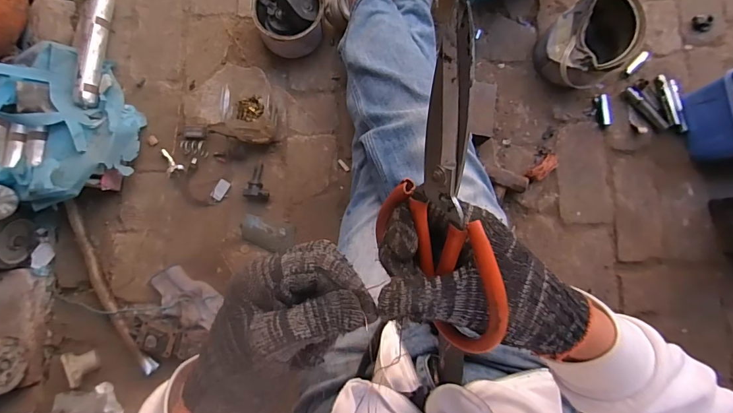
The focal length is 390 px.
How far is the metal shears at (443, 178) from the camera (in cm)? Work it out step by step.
Edge pixels: (456, 3), (498, 344)
Real size across the line of sight ≈ 19.5 cm
Apparent size = sqrt((498 - 456)^2 + (344 - 3)^2) = 344 px
Distance from the camera = focal length * real size / apparent size = 390 * 19.5 / 344 = 22.1 cm
